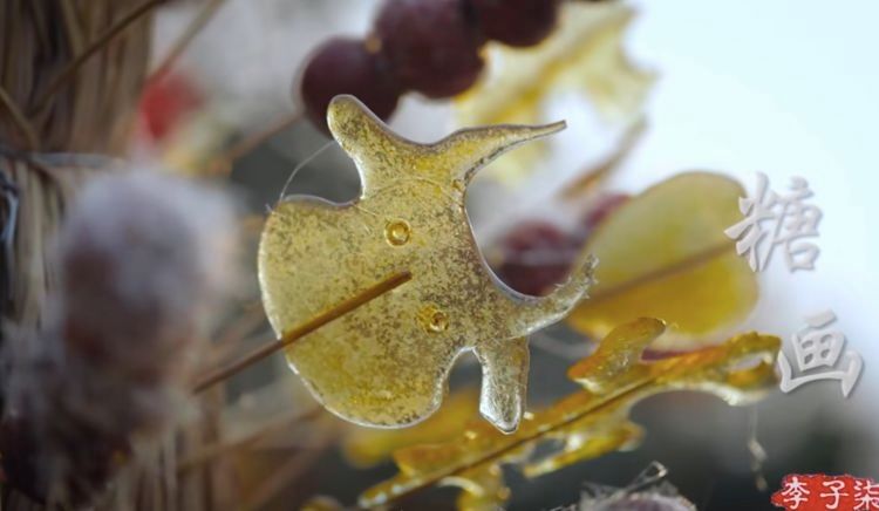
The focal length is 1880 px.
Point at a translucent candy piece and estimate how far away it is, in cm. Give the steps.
Position in the image: (423, 307)
Edges: (351, 96), (433, 410)
Apparent size = sqrt((433 - 351)^2 + (410 - 96)^2) = 325 px
Actual size: about 8.0 cm
Distance from the camera = focal length * actual size / apparent size = 1880 * 8.0 / 325 = 46.3 cm
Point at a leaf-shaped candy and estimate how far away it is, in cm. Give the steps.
Position in the image: (672, 264)
Edges: (601, 336), (740, 186)
Apparent size = sqrt((740 - 601)^2 + (336 - 186)^2) = 205 px
Actual size: about 5.7 cm
Distance from the camera = focal length * actual size / apparent size = 1880 * 5.7 / 205 = 52.3 cm
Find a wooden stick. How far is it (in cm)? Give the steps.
Position in the image: (306, 328)
Edges: (193, 389), (411, 274)
Apparent size = sqrt((411 - 193)^2 + (389 - 274)^2) = 246 px
Actual size: about 6.1 cm
Distance from the camera = focal length * actual size / apparent size = 1880 * 6.1 / 246 = 46.6 cm
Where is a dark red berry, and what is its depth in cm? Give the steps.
Position in the image: (347, 79)
Edges: (301, 77), (395, 82)
Apparent size = sqrt((395 - 301)^2 + (82 - 77)^2) = 94 px
Actual size: about 2.8 cm
Distance from the camera = focal length * actual size / apparent size = 1880 * 2.8 / 94 = 56.0 cm
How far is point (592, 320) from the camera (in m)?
0.546
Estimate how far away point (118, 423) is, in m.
0.469
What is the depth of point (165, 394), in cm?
47.2
